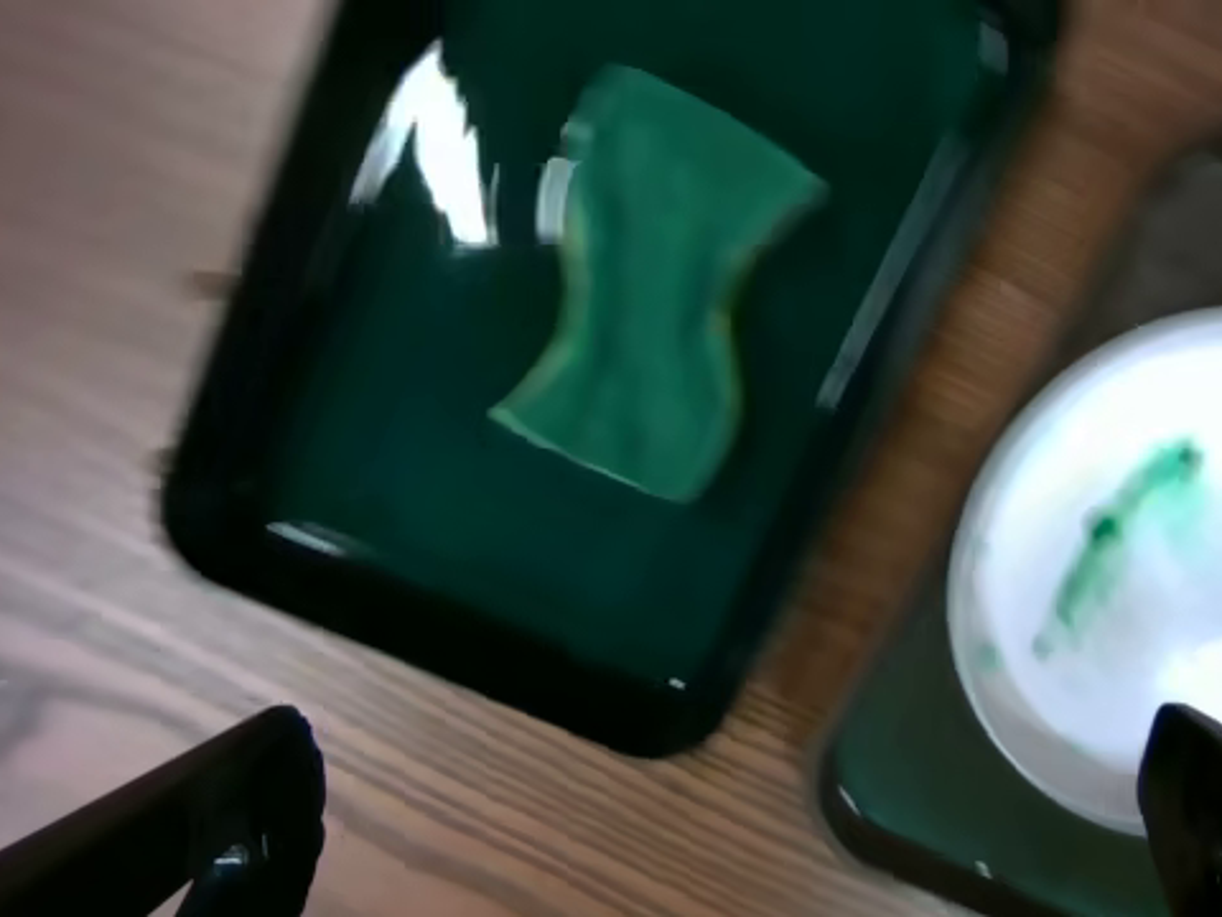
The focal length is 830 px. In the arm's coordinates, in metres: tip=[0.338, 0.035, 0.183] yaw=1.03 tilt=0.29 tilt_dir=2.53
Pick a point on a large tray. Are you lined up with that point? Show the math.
Large tray: pixel (365, 508)
Going straight down, the gripper lands at: (718, 466)
Error right in the image ≈ -0.123 m
Error up in the image ≈ -0.015 m
Image right, in the arm's axes = (cos(yaw), sin(yaw)) = (cos(1.03), sin(1.03)) = (0.515, 0.857)
Image up, in the arm's axes = (-sin(yaw), cos(yaw)) = (-0.857, 0.515)
Move = error right × image right + error up × image up = -0.123 × (0.515, 0.857) + (-0.015) × (-0.857, 0.515) = (-0.050, -0.113) m
New position = tip + move = (0.338, 0.035) + (-0.050, -0.113) = (0.288, -0.078) m
Length of the move = √((-0.050)² + (-0.113)²) = 0.124 m
Lined up (within 0.02 m)? 0.124 ≥ 0.02, so no
